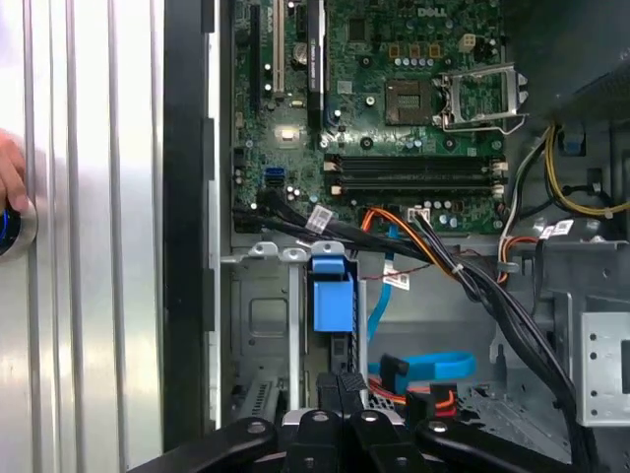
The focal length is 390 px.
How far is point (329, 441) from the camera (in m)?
0.10
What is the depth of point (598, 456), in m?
0.23
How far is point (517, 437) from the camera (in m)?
0.27
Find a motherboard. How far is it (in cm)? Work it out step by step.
Position in the image: (368, 103)
Edge pixels: (235, 115), (505, 117)
Size in the image = √((505 - 235)² + (117 - 115)²) = 270 px
Actual size ≈ 23.3 cm
Distance from the camera = focal length · actual size / size in the image = 390 · 23.3 / 270 = 33.7 cm
